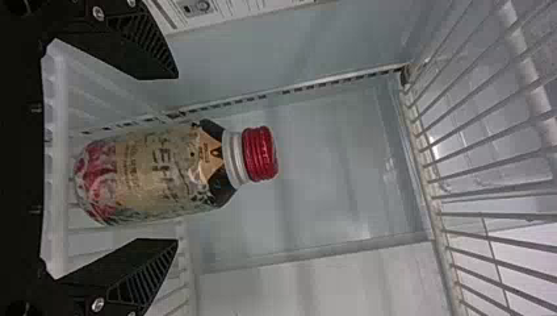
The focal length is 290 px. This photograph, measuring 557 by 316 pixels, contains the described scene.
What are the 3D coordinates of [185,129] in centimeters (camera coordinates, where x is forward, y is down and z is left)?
(18.6, -1.8, 6.3)

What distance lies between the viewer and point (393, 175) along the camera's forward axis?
0.33m

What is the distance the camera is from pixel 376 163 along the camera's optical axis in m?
0.34

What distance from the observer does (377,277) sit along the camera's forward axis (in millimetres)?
302

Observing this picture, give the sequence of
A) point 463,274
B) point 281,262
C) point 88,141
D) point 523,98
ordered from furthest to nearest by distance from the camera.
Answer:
point 281,262, point 463,274, point 88,141, point 523,98

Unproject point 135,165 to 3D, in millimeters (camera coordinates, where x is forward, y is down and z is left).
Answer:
(178, 5, 92)

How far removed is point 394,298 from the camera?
295 millimetres

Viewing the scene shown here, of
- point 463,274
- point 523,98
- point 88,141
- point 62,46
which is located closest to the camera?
point 523,98

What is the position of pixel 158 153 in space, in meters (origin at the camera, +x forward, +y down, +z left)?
(0.179, -0.002, 0.078)

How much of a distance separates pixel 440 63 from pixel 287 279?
0.26 meters

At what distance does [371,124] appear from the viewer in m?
0.35

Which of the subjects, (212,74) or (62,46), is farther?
(212,74)

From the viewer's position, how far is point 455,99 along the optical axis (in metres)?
0.23

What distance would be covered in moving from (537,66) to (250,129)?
0.16 metres

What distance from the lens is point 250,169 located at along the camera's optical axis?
18.6cm

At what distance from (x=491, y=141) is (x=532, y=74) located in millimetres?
50

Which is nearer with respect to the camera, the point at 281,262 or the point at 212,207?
the point at 212,207

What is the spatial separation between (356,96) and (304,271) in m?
0.21

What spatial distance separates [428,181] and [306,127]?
0.15 m

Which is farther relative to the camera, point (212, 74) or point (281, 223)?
point (281, 223)

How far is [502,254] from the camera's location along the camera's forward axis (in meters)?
0.28

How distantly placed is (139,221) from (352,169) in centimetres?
23.4

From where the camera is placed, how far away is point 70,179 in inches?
7.35
